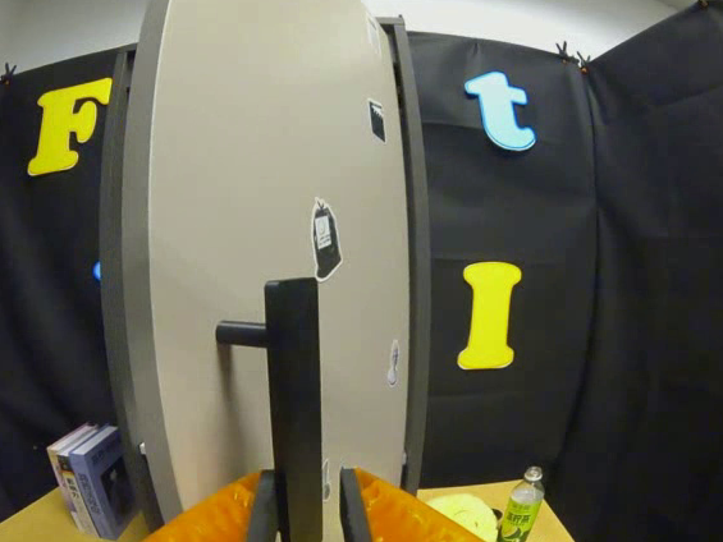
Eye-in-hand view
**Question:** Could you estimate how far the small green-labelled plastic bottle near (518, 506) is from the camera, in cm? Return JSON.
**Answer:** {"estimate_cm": 55.8}

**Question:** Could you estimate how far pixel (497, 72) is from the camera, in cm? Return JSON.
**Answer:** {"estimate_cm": 102.2}

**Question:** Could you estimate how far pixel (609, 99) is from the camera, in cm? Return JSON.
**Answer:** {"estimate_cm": 94.6}

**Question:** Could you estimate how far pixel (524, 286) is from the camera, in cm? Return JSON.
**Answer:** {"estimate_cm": 102.5}

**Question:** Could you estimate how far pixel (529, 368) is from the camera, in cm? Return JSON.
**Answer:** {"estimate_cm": 102.6}

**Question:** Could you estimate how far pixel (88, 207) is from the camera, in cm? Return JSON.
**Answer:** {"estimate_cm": 83.7}

